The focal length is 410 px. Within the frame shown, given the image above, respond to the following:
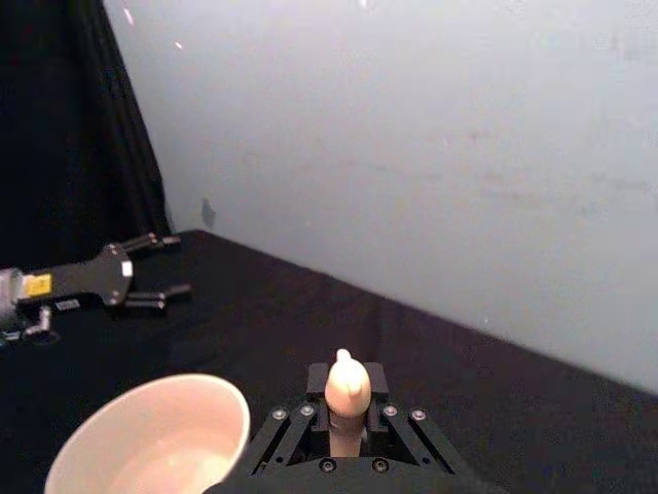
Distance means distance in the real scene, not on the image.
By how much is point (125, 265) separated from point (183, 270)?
0.32 metres

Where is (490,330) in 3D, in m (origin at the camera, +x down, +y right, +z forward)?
(0.094, 0.185, 0.455)

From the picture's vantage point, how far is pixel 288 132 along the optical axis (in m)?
0.59

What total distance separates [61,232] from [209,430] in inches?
30.17

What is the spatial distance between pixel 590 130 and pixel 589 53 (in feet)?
0.19

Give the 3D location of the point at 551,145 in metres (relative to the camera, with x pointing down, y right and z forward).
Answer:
(-0.087, 0.193, 0.345)

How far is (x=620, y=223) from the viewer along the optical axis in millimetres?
328

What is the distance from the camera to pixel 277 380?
1.374ft

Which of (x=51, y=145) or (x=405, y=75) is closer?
(x=405, y=75)

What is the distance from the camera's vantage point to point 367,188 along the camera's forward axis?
0.52 meters

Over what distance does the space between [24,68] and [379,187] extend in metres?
0.79

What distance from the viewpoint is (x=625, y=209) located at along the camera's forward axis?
1.054ft

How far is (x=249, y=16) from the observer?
1.827 ft

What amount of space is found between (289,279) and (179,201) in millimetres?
460

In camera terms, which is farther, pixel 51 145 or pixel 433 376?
pixel 51 145

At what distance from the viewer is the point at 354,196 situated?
538 millimetres

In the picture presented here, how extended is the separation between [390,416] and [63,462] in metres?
0.26

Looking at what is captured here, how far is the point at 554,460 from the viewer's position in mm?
301

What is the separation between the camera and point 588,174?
13.07 inches

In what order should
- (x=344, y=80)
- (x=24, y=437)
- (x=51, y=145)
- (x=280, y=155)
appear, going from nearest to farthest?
(x=24, y=437) → (x=344, y=80) → (x=280, y=155) → (x=51, y=145)

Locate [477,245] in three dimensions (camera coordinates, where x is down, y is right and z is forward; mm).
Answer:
(-2, 161, 431)

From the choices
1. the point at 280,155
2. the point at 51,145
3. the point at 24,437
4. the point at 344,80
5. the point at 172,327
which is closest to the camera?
the point at 24,437

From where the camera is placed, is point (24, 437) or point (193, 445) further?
point (24, 437)
